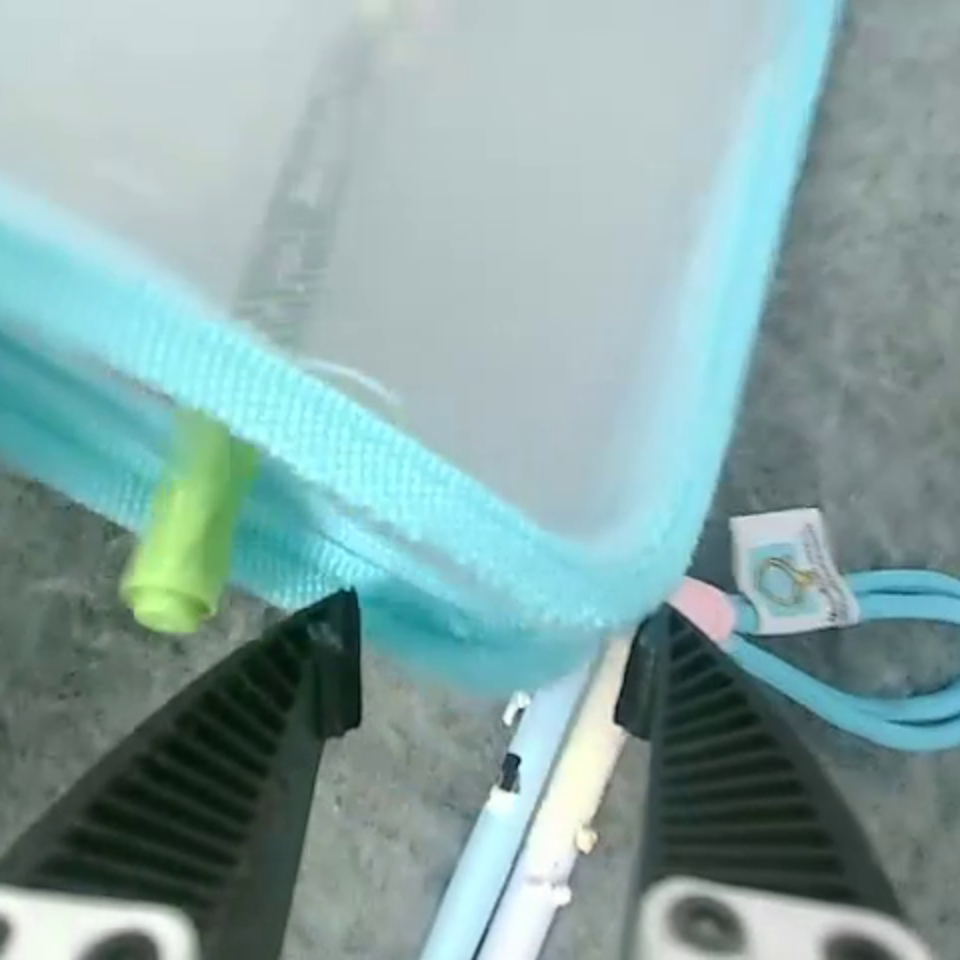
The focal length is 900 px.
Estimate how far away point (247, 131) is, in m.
0.182
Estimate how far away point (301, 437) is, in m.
0.100
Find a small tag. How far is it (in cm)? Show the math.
Location: (789, 575)
Endpoints: (786, 510), (802, 631)
Size in the image = √((802 - 786)² + (631 - 510)²) = 122 px
Physical size ≈ 3.0 cm
Distance = focal length · physical size / size in the image = 900 · 3.0 / 122 = 22.1 cm
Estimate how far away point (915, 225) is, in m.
0.232
